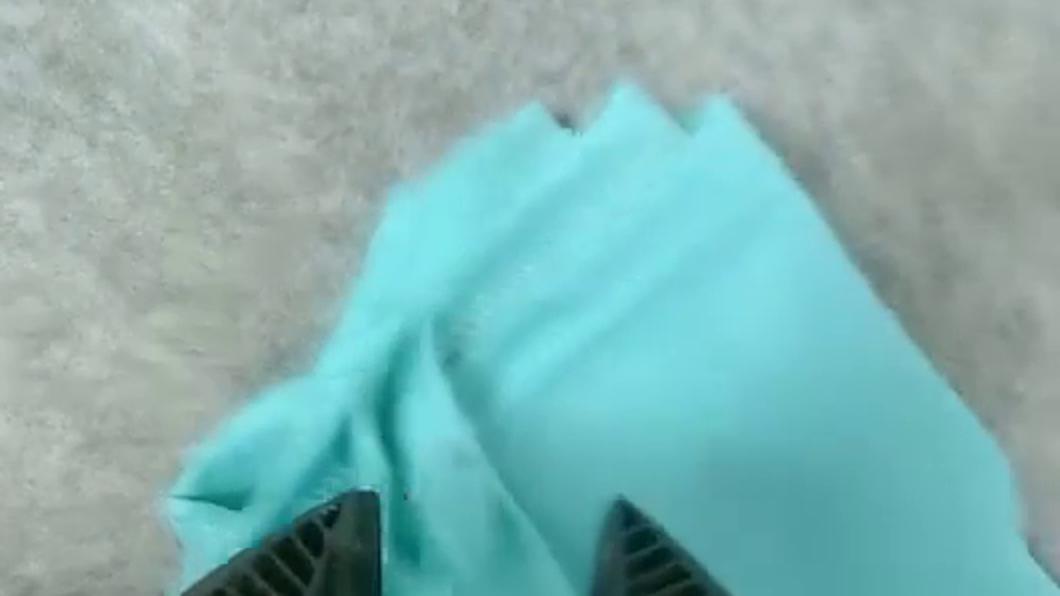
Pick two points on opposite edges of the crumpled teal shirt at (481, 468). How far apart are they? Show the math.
Real size ~ 14.7 cm
Endpoints: (183, 468), (1009, 468)
Size in pixels = 1009 - 183 = 826 px
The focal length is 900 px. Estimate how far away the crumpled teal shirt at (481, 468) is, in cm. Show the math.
Distance from the camera = focal length * real size / size in pixels = 900 * 14.7 / 826 = 16.0 cm
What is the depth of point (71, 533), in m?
0.184
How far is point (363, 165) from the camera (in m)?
0.183
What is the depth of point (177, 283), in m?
0.182
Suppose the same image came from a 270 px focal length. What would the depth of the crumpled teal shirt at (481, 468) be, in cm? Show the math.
Distance from the camera = focal length * real size / size in pixels = 270 * 14.7 / 826 = 4.8 cm
